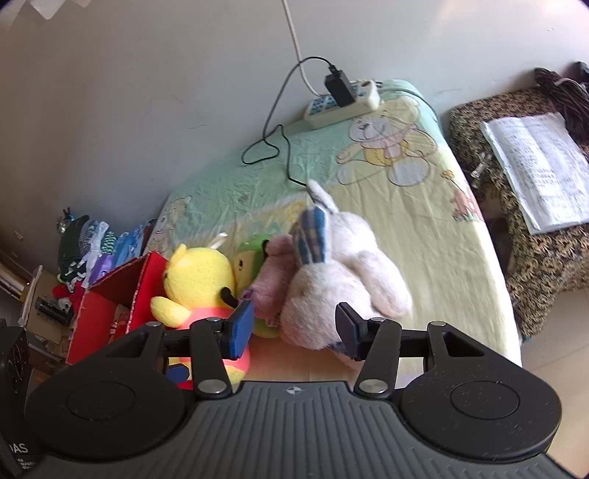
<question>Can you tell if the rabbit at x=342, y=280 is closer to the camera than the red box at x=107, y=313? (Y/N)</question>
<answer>Y.</answer>
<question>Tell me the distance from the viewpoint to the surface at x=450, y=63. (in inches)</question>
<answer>Roughly 18.6 inches.</answer>
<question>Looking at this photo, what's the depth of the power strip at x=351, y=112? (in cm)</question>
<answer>Roughly 52.8 centimetres.</answer>
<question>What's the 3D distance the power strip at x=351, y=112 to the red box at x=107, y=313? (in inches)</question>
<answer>Roughly 27.6 inches.</answer>
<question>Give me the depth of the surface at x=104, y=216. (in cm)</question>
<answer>Roughly 96.2 centimetres.</answer>
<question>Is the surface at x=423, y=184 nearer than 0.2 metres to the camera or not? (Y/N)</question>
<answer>N.</answer>
